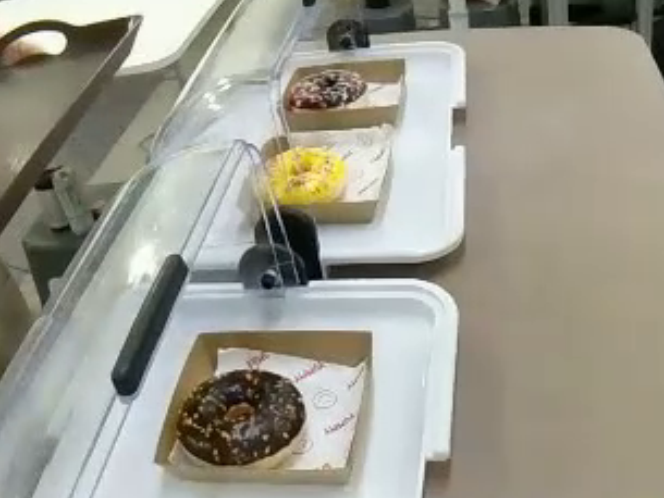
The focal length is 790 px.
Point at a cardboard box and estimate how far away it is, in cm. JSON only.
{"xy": [338, 349], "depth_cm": 60.6}
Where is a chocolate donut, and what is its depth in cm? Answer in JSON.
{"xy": [242, 416], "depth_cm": 55.6}
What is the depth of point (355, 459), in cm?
54.5
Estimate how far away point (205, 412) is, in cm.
56.0
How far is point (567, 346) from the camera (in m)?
0.60
